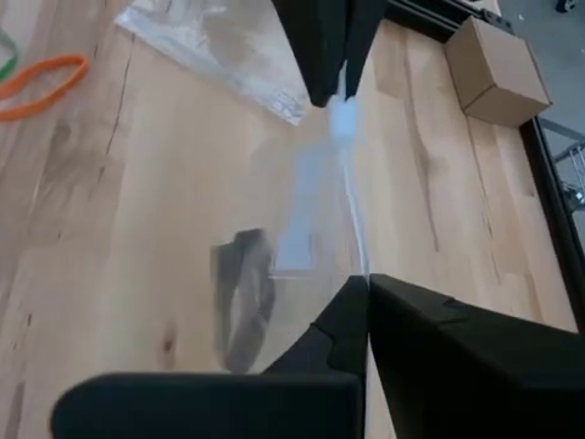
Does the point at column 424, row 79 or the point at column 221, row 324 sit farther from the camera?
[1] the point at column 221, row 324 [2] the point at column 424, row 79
2
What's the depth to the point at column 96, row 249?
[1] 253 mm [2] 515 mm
1
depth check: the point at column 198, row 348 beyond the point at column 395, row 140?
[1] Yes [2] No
2
